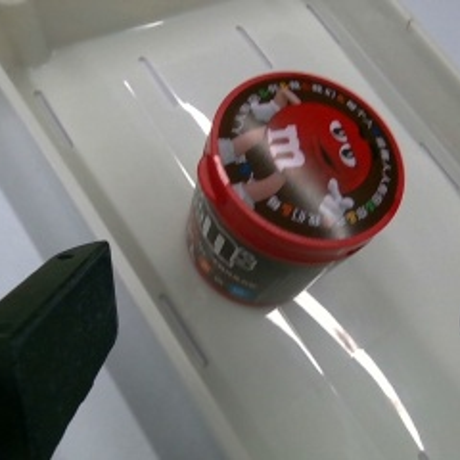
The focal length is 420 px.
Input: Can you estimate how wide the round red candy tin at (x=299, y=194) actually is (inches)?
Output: approx. 2.3 in
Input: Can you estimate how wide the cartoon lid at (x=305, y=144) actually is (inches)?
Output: approx. 2.4 in
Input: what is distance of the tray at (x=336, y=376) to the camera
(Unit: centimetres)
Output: approx. 18.3 cm
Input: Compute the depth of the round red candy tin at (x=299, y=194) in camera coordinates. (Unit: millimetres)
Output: approx. 120 mm
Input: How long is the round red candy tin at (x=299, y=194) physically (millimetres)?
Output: approx. 87 mm
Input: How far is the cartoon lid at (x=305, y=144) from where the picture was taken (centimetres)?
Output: approx. 12.6 cm
